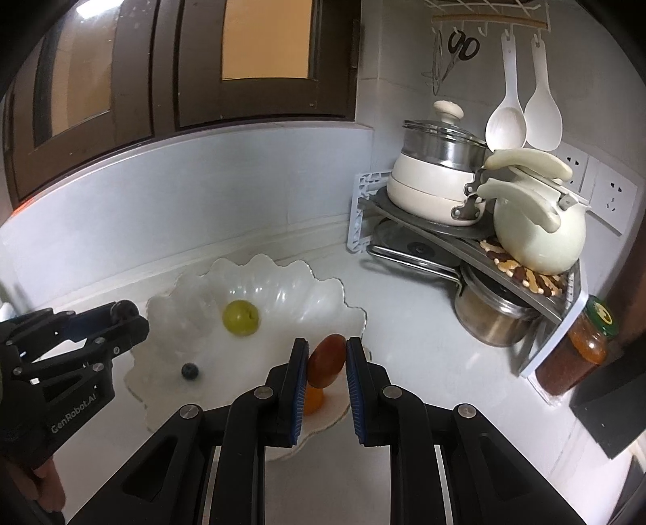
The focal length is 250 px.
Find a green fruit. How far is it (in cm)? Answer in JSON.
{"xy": [240, 317], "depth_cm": 29.5}
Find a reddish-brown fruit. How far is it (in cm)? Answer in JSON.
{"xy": [327, 360], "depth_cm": 10.2}
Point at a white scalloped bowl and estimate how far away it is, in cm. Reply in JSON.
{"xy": [283, 279], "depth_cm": 34.7}
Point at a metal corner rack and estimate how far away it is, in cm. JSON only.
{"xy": [464, 244], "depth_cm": 30.9}
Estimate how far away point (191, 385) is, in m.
0.247
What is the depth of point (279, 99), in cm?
36.4
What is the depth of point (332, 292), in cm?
32.0
